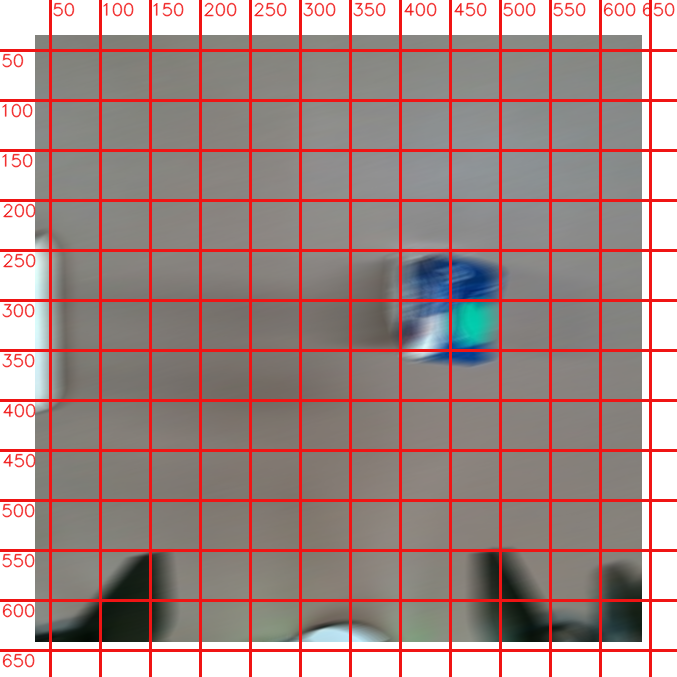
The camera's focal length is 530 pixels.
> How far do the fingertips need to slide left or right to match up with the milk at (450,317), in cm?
Right: 8.5 cm.
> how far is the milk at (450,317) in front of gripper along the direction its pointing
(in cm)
Approx. 25.5 cm.
